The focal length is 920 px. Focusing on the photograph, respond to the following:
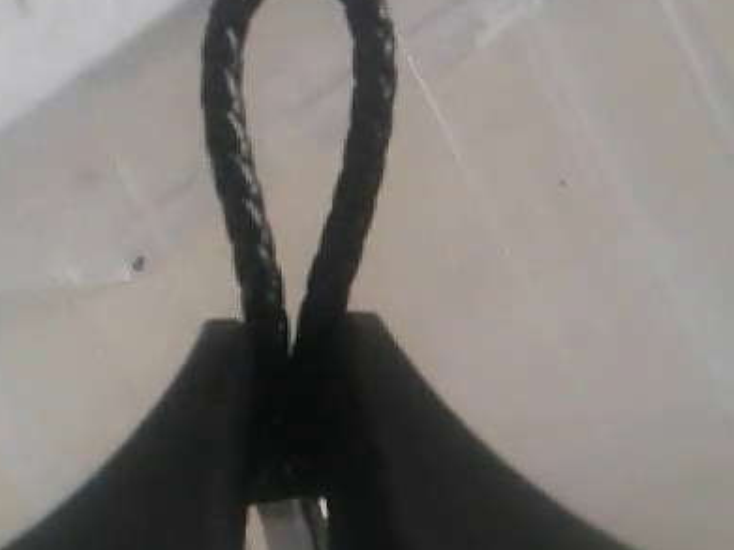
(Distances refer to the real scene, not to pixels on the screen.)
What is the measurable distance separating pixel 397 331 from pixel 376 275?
0.024 m

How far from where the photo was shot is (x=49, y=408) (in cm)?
37.9

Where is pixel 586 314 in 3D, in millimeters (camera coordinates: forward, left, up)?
(383, -87, -15)

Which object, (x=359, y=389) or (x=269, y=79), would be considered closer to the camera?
(x=359, y=389)

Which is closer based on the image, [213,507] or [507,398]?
[213,507]

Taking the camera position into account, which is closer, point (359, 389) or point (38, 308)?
point (359, 389)

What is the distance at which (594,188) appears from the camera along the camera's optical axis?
0.385 m

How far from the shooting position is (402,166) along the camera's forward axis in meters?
0.383

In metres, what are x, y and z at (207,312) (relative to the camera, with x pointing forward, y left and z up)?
(0.381, 0.066, -0.016)

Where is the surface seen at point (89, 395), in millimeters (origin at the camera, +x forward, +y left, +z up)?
(379, 115, -50)

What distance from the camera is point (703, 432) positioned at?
0.382m

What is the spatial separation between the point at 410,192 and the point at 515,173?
43 millimetres

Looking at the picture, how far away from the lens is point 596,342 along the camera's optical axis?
15.06 inches

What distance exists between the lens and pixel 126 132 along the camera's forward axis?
0.377m

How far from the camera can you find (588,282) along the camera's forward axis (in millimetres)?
383

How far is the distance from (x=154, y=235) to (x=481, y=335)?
14.1 centimetres

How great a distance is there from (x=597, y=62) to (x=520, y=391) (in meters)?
0.138

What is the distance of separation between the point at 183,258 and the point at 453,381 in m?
0.122

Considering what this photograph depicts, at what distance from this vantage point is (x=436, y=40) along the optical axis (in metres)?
0.380

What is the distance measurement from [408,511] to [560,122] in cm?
32.5

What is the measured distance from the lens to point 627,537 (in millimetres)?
379
